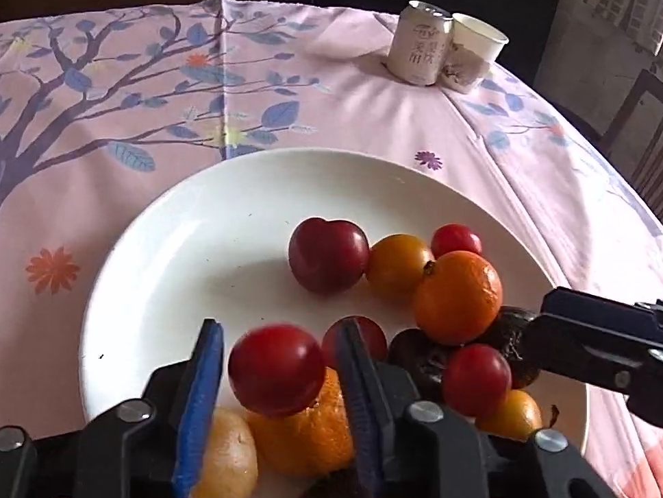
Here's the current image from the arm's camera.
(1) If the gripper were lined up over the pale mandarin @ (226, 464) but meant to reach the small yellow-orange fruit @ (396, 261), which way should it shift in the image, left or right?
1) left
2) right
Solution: 2
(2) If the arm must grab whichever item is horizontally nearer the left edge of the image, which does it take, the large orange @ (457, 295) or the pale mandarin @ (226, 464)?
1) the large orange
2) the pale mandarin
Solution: 2
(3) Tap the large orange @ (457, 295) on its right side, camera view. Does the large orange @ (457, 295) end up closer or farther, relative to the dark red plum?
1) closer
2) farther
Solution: 1
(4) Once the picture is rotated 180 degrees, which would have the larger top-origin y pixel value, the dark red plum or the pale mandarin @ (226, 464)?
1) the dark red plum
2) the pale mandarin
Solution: 1
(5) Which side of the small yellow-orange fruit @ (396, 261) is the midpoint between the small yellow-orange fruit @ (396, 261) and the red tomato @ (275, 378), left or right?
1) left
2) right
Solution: 1
